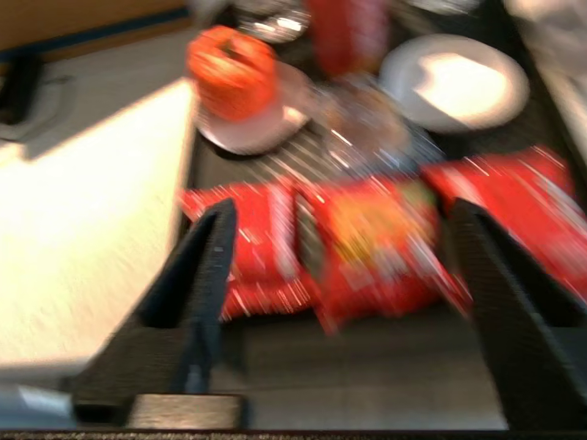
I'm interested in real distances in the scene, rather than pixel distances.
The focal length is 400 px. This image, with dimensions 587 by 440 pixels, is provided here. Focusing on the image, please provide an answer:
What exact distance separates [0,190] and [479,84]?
460 mm

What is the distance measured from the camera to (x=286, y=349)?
0.862 ft

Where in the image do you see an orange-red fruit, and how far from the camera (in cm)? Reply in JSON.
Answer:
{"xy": [232, 73], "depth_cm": 33.5}

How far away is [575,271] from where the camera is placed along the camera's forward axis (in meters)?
0.225

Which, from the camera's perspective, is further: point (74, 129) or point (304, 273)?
point (74, 129)

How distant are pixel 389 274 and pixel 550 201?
4.71 inches

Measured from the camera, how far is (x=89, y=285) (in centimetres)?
31.7

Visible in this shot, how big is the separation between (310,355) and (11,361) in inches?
8.71

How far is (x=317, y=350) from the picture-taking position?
0.848 feet

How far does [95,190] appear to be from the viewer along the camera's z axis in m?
0.370

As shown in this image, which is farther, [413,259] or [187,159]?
[187,159]

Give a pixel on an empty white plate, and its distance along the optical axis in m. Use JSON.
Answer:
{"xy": [455, 82], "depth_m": 0.342}

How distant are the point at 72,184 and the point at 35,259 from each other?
0.256ft

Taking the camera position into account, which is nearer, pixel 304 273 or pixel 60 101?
pixel 304 273

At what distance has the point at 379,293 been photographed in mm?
242

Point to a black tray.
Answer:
(360, 360)

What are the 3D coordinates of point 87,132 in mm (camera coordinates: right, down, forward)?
(-214, -90, 418)

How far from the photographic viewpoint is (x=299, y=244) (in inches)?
11.38

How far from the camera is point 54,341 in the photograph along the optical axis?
29.9cm

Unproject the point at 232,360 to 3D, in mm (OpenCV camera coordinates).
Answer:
(-41, 94, 266)
